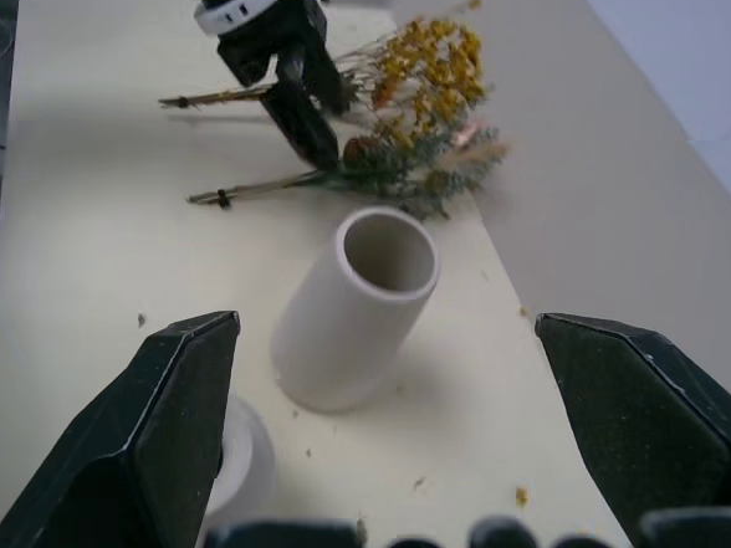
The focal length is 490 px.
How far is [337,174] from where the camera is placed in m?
0.43

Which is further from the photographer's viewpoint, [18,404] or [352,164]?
[352,164]

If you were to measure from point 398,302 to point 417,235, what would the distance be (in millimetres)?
45

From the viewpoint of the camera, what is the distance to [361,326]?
0.25 metres

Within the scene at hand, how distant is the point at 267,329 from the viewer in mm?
355

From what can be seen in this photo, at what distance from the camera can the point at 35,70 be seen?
1.331 ft

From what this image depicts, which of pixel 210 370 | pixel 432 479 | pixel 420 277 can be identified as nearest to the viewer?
pixel 210 370

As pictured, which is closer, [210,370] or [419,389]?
[210,370]

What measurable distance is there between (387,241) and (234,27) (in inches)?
6.03

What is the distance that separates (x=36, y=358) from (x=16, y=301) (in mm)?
43

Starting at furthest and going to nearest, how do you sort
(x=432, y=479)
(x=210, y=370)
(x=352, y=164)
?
(x=352, y=164) → (x=432, y=479) → (x=210, y=370)

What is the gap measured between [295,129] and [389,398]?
0.20 metres

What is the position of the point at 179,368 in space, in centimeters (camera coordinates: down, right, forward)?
(1.4, -2.7, 7.0)

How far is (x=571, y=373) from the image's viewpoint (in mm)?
92

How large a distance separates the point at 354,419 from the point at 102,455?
0.981ft

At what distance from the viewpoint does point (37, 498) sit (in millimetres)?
52

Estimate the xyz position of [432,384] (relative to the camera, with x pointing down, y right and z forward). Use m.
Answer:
(0.085, 0.051, 0.377)

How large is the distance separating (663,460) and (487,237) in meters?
0.43

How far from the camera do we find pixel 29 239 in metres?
0.33

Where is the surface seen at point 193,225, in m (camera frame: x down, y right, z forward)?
(-0.038, -0.134, 0.378)

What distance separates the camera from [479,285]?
449mm

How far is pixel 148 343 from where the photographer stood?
73 mm

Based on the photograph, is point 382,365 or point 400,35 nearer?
point 382,365
